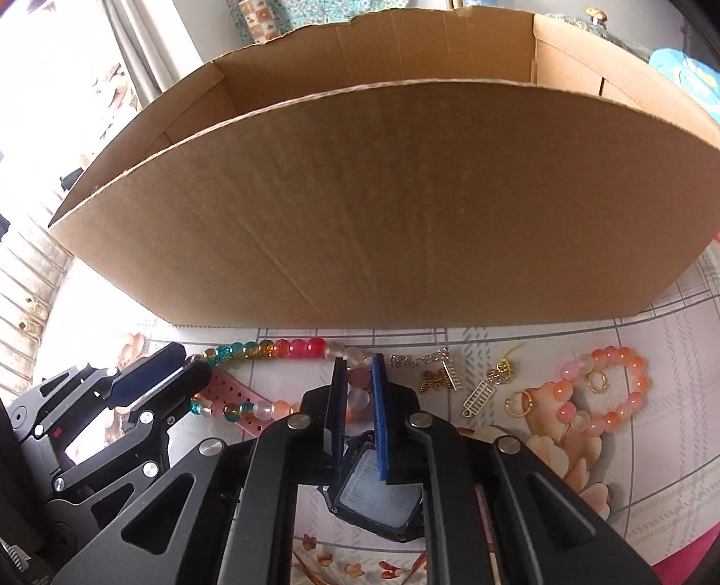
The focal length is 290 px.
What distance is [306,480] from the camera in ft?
0.215

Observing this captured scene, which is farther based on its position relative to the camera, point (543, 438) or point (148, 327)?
point (148, 327)

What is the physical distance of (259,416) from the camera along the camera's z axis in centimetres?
13.0

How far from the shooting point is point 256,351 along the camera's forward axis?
0.148 metres

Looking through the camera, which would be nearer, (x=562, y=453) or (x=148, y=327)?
(x=562, y=453)

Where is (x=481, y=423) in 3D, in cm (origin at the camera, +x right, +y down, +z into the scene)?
(5.3, 5.6, 10.6)

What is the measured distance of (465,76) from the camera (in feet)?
0.571

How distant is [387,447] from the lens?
72 millimetres

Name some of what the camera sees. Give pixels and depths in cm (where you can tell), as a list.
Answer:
- orange-pink bead bracelet (607,390)
- open cardboard box (387,203)
- multicoloured bead bracelet (266,347)
- pink-strapped digital watch (383,495): 9.8 cm

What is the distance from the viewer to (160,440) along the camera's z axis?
0.091 meters

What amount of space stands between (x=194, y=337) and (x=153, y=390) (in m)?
0.055

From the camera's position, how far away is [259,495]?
4.9 cm

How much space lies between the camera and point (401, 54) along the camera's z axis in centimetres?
16.8

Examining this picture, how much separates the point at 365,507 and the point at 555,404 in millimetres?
94

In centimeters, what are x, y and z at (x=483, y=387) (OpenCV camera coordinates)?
(5.6, 4.3, 11.7)

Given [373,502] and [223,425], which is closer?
[373,502]

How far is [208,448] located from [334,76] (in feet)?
0.844

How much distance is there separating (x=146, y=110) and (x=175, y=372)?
167 mm
